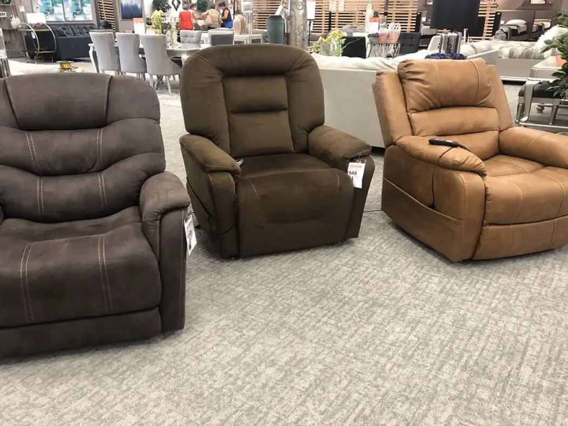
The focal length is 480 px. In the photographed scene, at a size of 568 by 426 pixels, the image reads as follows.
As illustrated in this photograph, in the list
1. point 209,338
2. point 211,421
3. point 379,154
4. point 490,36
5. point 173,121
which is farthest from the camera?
point 490,36

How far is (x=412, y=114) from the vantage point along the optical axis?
2977 millimetres

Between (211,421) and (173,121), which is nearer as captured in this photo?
(211,421)

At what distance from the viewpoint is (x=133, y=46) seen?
7286mm

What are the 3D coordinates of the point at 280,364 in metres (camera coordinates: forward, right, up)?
(1.93, -0.01, -0.61)

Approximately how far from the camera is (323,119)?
3166 mm

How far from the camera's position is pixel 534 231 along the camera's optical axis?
265 cm

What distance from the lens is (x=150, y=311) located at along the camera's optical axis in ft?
6.43

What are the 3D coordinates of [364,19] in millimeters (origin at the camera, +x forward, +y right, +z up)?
(12061, 2010, 4841)

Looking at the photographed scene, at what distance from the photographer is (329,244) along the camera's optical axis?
2937 millimetres

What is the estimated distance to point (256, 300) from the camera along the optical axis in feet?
7.73

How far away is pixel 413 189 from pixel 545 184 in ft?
2.22

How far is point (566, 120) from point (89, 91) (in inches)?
238

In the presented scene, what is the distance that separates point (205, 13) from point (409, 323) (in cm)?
919

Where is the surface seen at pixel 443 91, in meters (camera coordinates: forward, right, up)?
(2.99, 0.98, 0.75)

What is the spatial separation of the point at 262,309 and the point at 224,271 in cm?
42

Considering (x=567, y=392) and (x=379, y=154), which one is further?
(x=379, y=154)

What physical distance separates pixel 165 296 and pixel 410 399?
1026 millimetres

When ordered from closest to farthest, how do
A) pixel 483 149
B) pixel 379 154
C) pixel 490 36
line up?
pixel 483 149 → pixel 379 154 → pixel 490 36

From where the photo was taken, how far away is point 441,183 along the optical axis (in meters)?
2.62

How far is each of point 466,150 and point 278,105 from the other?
1.15 metres

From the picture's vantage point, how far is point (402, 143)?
2868mm

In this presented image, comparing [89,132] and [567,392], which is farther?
[89,132]
